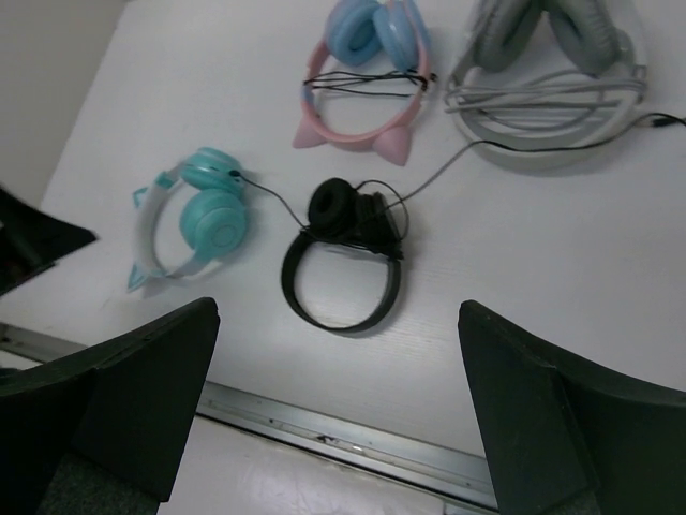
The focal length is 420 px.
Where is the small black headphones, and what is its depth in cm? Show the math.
Position in the image: (346, 217)
Edges: (318, 327), (378, 193)
Apparent span = √((378 - 318)² + (327 - 193)²) = 147 px
True span ≈ 16.6 cm
Distance from the camera = focal length · true span / apparent span = 420 · 16.6 / 147 = 47.4 cm
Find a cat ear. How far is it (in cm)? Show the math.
Position in the image: (391, 145)
Edges: (373, 145), (409, 145)
Apparent span = 409 - 373 = 36 px
True span ≈ 4.5 cm
Distance from the camera = focal length · true span / apparent span = 420 · 4.5 / 36 = 52.5 cm
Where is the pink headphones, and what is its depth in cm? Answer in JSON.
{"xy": [362, 27], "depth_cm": 54.2}
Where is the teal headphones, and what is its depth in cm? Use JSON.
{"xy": [212, 224], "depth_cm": 51.4}
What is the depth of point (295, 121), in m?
0.61
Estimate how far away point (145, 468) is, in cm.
9.9
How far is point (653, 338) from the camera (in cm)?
37.1
